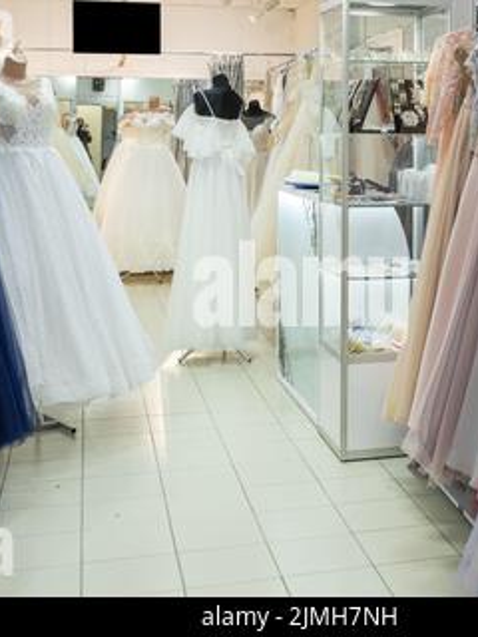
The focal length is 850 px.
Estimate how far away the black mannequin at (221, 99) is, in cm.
518.8
